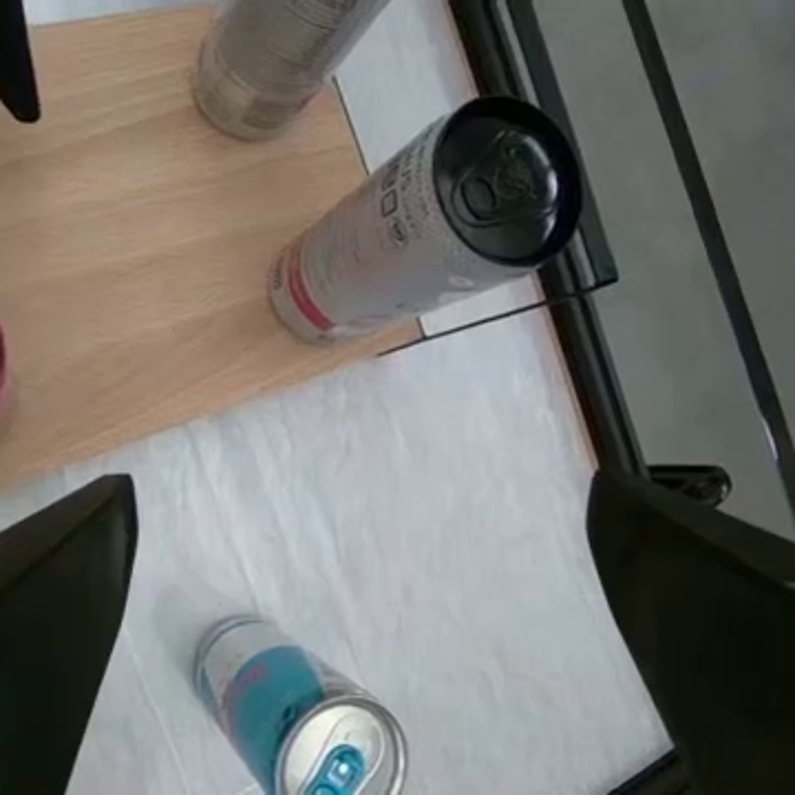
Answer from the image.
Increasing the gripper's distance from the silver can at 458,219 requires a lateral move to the left.
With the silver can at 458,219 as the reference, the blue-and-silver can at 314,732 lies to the left in the picture.
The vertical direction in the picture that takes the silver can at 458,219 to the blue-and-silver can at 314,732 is down.
